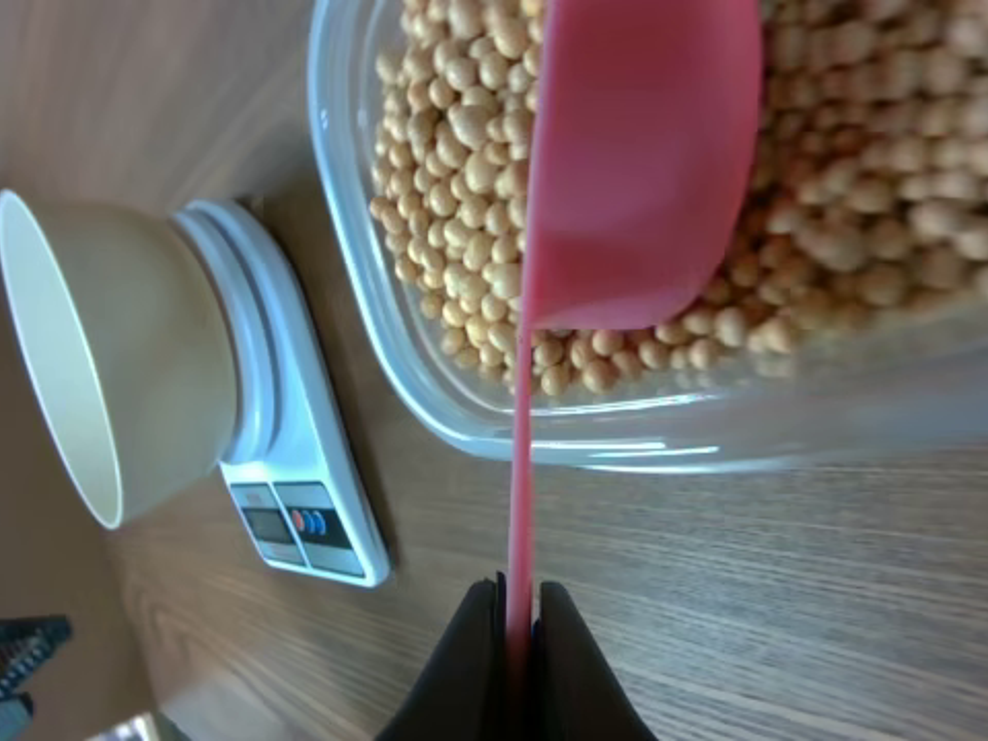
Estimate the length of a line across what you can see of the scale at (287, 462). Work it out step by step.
Actual size ≈ 21.4 cm
Edge pixels: (203, 199), (324, 578)
Size in pixels = √((324 - 203)² + (578 - 199)²) = 398 px
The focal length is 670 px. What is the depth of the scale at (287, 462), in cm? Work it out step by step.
Distance = focal length × actual size / size in pixels = 670 × 21.4 / 398 = 36.0 cm
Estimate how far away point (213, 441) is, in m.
0.320
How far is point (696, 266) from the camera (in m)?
0.115
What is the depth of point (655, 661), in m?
0.226
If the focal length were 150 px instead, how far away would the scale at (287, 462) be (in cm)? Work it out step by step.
Distance = focal length × actual size / size in pixels = 150 × 21.4 / 398 = 8.1 cm
